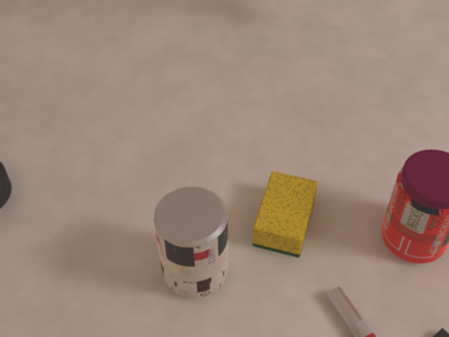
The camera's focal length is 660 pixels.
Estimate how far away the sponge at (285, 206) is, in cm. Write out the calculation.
True size ~ 9.3 cm
Endpoints: (273, 251), (294, 175)
Size in the image = sqrt((294 - 273)**2 + (251 - 175)**2) = 79 px
Distance = focal length * true size / size in the image = 660 * 9.3 / 79 = 77.7 cm
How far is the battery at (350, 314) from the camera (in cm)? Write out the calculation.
True size ~ 1.8 cm
Endpoints: (343, 320), (357, 310)
Size in the image = sqrt((357 - 343)**2 + (320 - 310)**2) = 17 px
Distance = focal length * true size / size in the image = 660 * 1.8 / 17 = 69.9 cm
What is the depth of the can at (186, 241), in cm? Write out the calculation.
True size ~ 7.1 cm
Endpoints: (157, 242), (227, 241)
Size in the image = sqrt((227 - 157)**2 + (242 - 241)**2) = 70 px
Distance = focal length * true size / size in the image = 660 * 7.1 / 70 = 66.9 cm
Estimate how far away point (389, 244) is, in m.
0.742
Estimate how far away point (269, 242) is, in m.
0.741
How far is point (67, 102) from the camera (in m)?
0.910
